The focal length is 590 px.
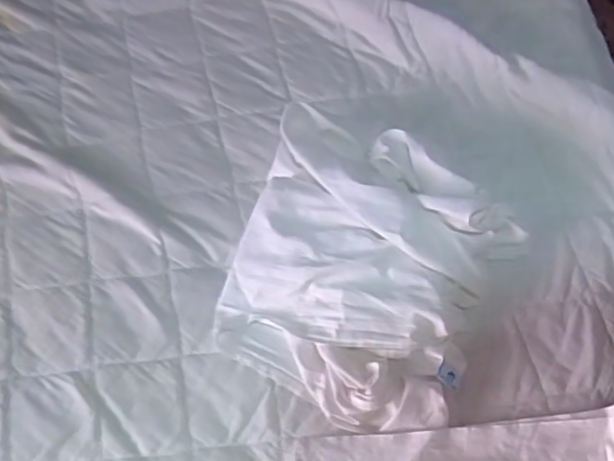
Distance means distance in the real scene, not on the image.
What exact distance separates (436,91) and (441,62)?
37mm

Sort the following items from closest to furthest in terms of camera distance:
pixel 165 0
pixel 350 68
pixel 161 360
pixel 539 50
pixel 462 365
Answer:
1. pixel 462 365
2. pixel 161 360
3. pixel 539 50
4. pixel 350 68
5. pixel 165 0

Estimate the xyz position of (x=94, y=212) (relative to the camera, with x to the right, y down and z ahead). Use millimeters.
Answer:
(-256, -17, 781)

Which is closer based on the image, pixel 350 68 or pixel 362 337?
pixel 362 337

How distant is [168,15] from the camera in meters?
0.94

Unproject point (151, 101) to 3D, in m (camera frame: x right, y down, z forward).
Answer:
(-0.199, -0.164, 0.856)

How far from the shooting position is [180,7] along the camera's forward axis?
0.94 m

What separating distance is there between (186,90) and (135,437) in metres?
0.46

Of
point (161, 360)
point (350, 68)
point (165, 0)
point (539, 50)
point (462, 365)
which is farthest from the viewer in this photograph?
point (165, 0)

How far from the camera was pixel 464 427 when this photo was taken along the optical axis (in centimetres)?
57.6

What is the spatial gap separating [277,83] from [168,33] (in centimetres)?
18.9

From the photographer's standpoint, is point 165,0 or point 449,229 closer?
point 449,229

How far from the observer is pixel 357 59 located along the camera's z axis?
0.84 metres

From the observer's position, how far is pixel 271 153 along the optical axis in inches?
31.01

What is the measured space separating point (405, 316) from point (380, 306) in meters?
0.03

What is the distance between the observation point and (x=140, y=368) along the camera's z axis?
67.5 centimetres

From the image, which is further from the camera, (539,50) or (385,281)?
(539,50)

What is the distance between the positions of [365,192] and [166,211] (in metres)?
0.26

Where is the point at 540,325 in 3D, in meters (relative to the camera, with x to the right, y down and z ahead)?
(0.261, 0.106, 0.629)

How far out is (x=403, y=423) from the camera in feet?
1.93

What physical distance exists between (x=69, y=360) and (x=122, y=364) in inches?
2.41

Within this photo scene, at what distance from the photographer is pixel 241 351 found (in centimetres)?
66.6

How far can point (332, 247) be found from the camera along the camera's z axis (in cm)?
65.2
